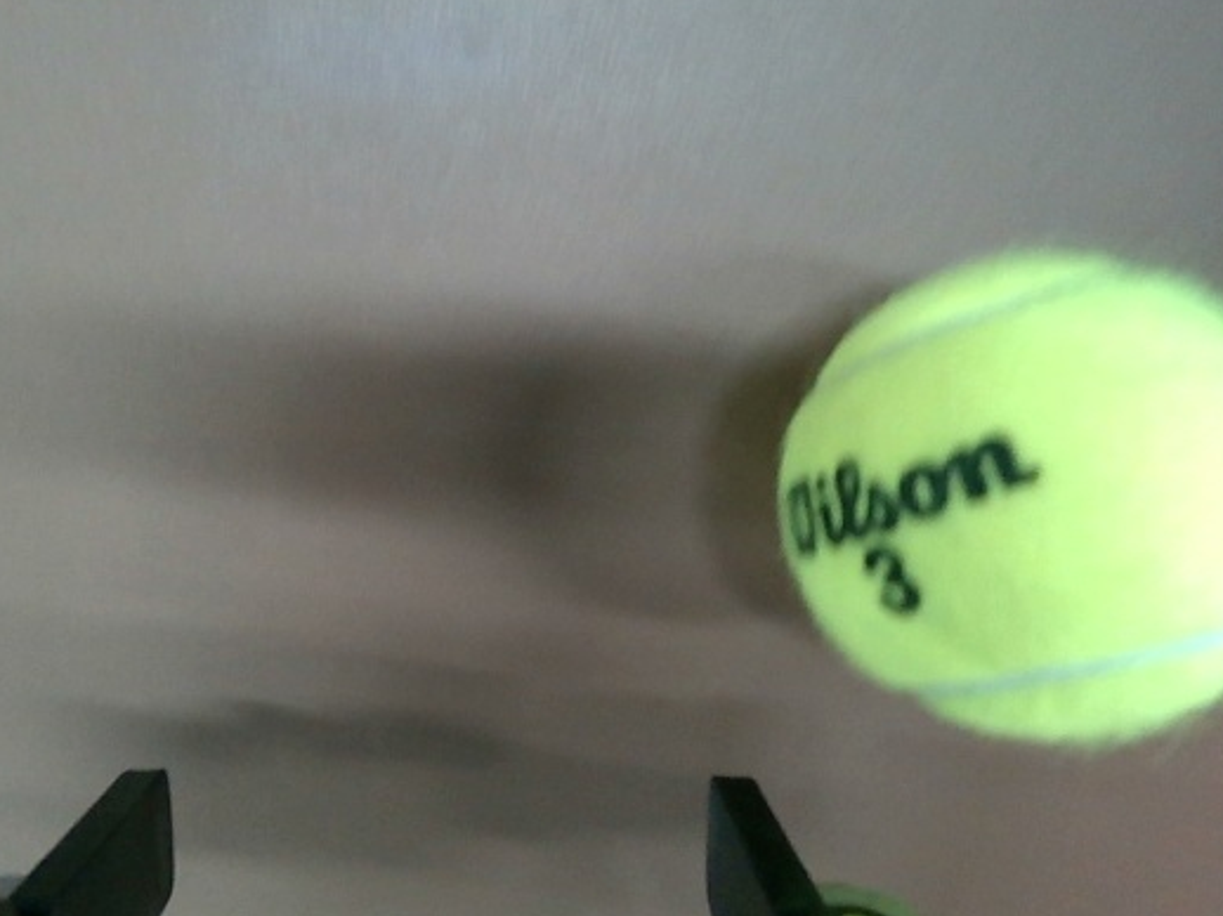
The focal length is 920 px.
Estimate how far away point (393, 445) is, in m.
0.164
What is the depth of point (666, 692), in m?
0.178
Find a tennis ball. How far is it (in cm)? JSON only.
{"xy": [1018, 456], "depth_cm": 10.4}
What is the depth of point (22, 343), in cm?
16.0
